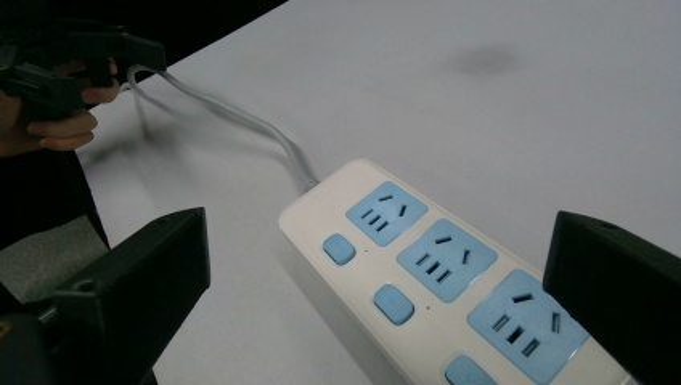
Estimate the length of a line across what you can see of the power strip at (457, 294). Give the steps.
Real span ≈ 6.9 cm
Edges: (389, 355), (507, 251)
Span in the image = √((507 - 389)² + (355 - 251)²) = 157 px
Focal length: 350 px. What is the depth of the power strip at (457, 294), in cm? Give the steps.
Depth = focal length × real span / span in the image = 350 × 6.9 / 157 = 15.4 cm
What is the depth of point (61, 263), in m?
1.402
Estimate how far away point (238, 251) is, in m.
0.241
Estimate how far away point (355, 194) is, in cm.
20.5
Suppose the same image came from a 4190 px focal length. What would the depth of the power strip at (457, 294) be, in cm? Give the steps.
Depth = focal length × real span / span in the image = 4190 × 6.9 / 157 = 184.1 cm
